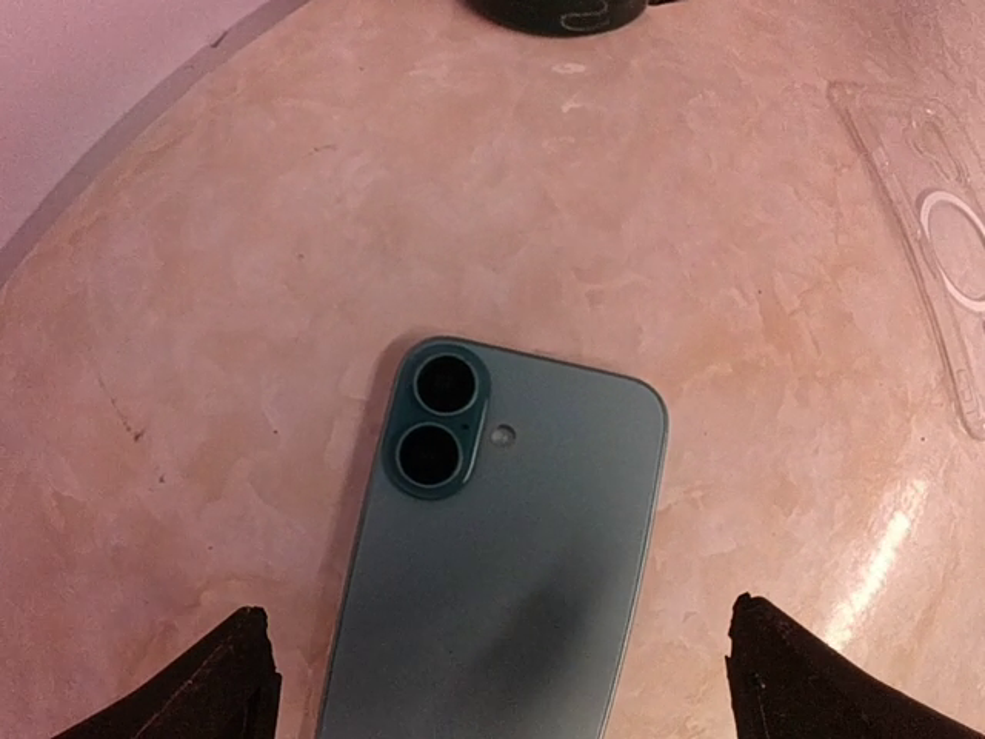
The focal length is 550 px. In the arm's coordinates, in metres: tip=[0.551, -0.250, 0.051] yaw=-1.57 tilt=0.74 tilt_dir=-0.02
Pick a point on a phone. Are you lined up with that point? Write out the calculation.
Phone: at (484, 627)
Going straight down, the gripper lands at: (498, 616)
Gap right in the picture ≈ -0.003 m
Gap up in the picture ≈ -0.003 m
Picture right, in the arm's axes = (cos(yaw), sin(yaw)) = (cos(-1.57), sin(-1.57)) = (0.001, -1.000)
Picture up, in the arm's axes = (-sin(yaw), cos(yaw)) = (1.000, 0.001)
Move = gap right × picture right + gap up × picture up = -0.003 × (0.001, -1.000) + (-0.003) × (1.000, 0.001) = (-0.003, 0.003) m
New position = tip + move = (0.551, -0.250) + (-0.003, 0.003) = (0.548, -0.247) m
Length of the move = √((-0.003)² + 0.003²) = 0.004 m
Lined up (within 0.02 m)? 0.004 < 0.02, so yes
